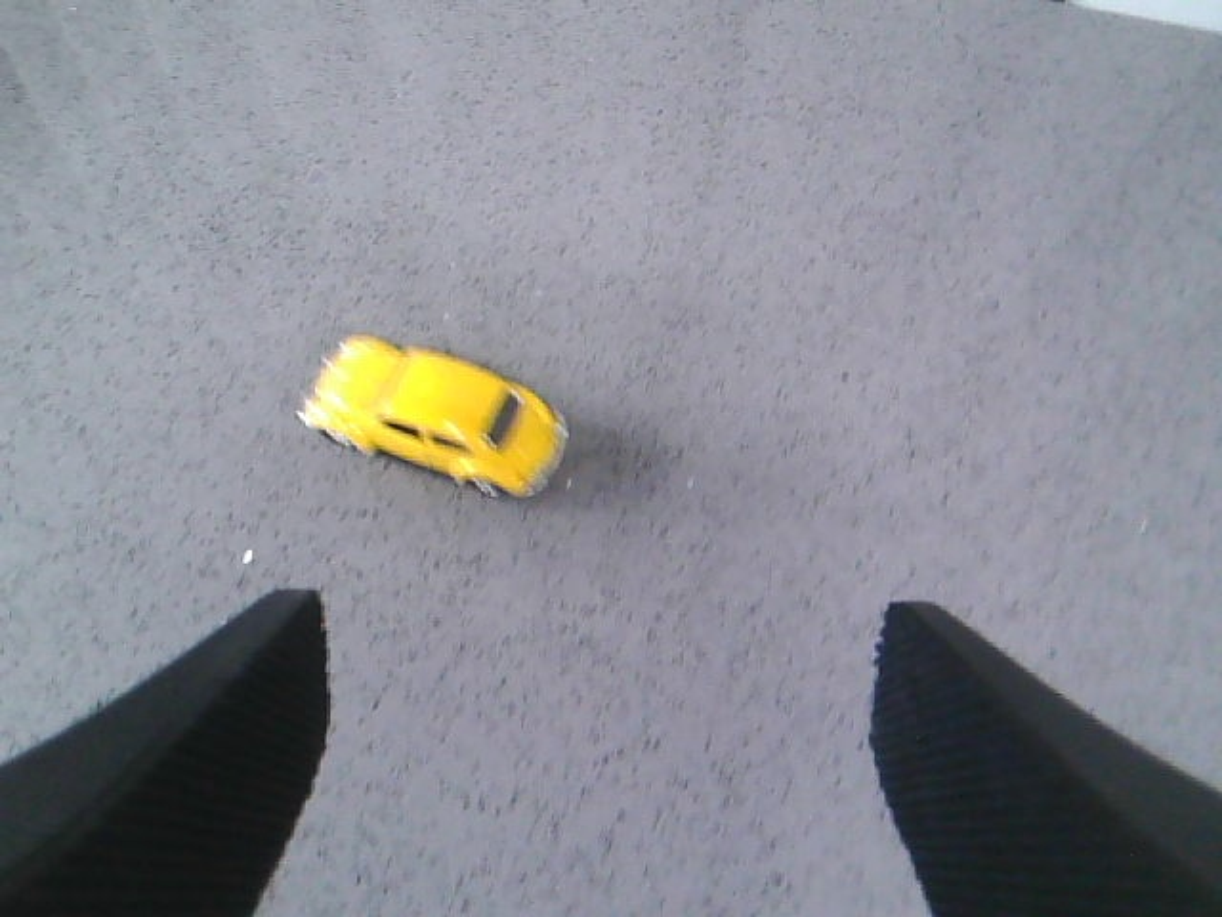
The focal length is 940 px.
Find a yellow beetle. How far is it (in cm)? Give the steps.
Location: (422, 405)
Edge pixels: (321, 374), (560, 456)
Span in the image = sqrt((560 - 321)^2 + (456 - 374)^2) = 253 px
Actual span ≈ 9.9 cm
Distance from the camera = focal length * actual span / span in the image = 940 * 9.9 / 253 = 36.8 cm
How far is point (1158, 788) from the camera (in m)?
0.076
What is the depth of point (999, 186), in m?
0.492
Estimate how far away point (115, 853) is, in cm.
6.9
